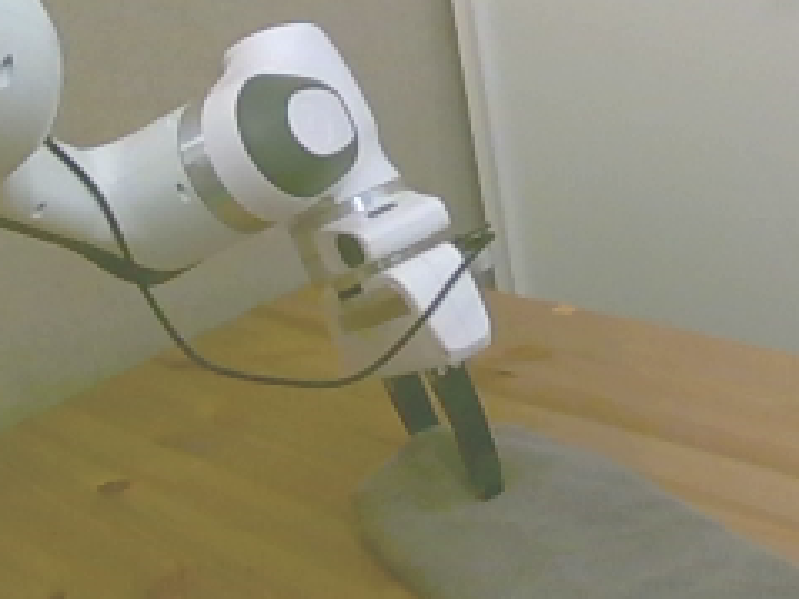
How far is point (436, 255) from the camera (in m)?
0.851
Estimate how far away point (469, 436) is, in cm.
87.8
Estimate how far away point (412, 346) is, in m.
0.875
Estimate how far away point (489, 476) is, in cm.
88.4
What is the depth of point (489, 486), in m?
0.884
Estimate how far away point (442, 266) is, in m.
0.848
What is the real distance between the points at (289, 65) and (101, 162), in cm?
13.3
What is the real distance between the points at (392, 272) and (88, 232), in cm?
18.8
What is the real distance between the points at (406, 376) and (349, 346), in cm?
5.3
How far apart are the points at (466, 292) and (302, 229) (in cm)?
13.0
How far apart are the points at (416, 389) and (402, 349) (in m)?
0.076
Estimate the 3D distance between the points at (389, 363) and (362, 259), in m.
0.106
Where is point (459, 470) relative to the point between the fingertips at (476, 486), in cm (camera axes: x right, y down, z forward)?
-1.4, -0.3, 3.3
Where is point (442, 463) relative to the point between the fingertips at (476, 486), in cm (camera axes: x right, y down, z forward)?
-2.6, -0.9, 2.9
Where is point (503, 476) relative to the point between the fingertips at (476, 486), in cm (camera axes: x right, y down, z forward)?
2.0, -1.6, -3.4
